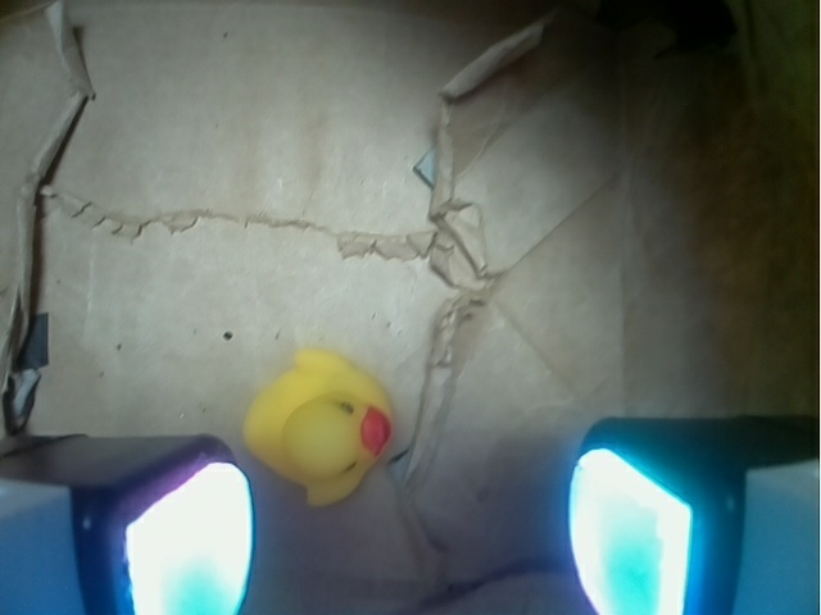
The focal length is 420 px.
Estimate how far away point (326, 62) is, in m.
0.11
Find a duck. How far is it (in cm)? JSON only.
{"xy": [317, 426], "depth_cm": 8.7}
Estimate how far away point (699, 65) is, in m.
0.09
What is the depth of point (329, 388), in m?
0.10
